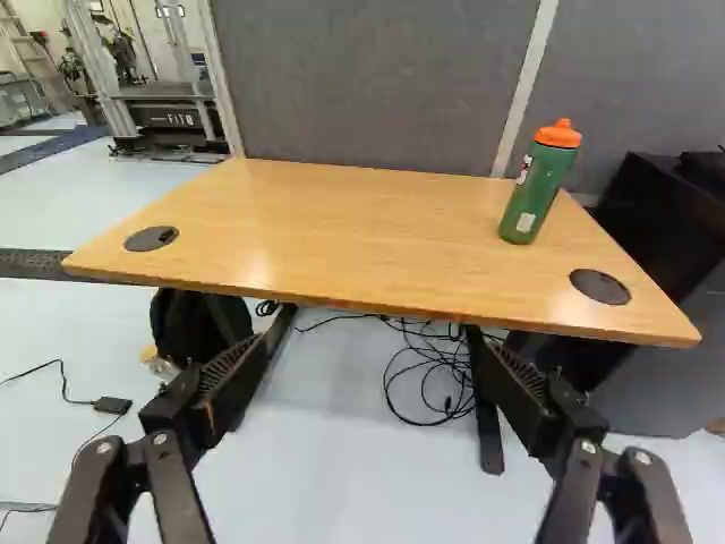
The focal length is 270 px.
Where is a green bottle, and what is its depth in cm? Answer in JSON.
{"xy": [537, 187], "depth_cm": 46.0}
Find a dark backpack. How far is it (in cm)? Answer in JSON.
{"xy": [198, 325], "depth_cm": 81.3}
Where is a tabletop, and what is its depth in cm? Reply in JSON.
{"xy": [339, 222], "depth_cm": 58.2}
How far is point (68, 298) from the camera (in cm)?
128.7
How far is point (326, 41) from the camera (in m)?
0.677
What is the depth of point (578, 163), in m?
0.794
